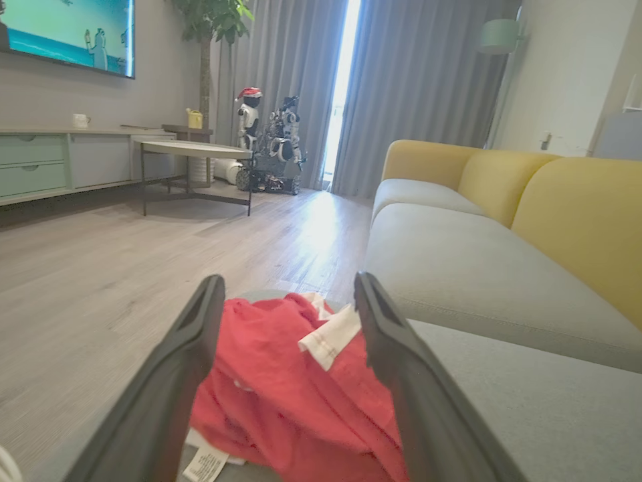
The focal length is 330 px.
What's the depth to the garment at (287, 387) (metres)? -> 0.25 m
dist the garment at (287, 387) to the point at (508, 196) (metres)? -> 1.76 m
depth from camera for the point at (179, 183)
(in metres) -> 3.03 m
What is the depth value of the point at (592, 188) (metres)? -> 1.07 m
